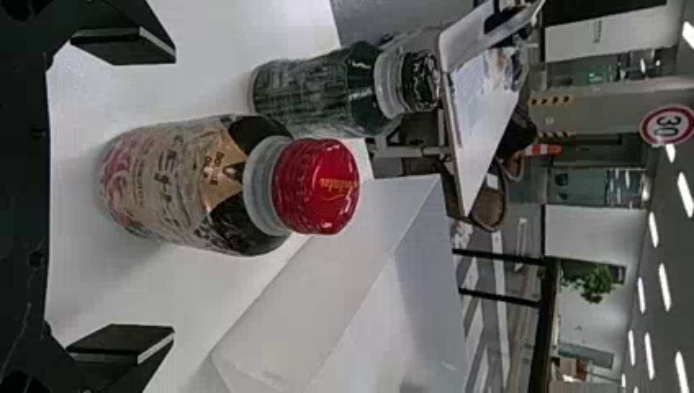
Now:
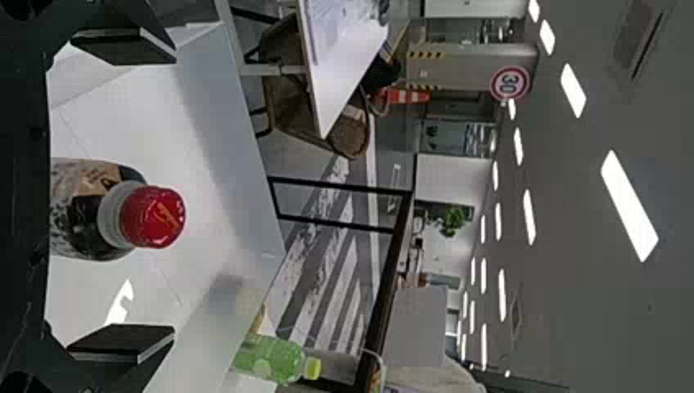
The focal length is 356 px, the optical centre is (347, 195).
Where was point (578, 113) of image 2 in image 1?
out of view
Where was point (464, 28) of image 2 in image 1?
[593, 66]
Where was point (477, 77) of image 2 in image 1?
[618, 119]
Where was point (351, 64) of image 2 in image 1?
[488, 137]
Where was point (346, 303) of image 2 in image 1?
[472, 375]
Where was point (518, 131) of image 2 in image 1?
[682, 177]
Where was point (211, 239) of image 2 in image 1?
[399, 348]
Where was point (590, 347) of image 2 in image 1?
out of view
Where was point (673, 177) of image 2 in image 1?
out of view
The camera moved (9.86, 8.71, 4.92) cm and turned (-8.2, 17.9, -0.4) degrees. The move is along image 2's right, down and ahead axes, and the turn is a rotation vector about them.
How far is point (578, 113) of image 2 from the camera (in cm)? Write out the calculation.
Match in image 1: out of view, so can't triangulate
Depth ≈ 458.5 cm
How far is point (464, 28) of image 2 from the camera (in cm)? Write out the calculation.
Match in image 1: (593, 66)
Lens distortion: small
Corrected for the turn = (593, 66) rotated by (8.2, -17.9, 0.4) degrees = (464, 30)
Shift in y = 30 − 28 = 2 px, too small to triangulate
Depth ≈ 975.2 cm
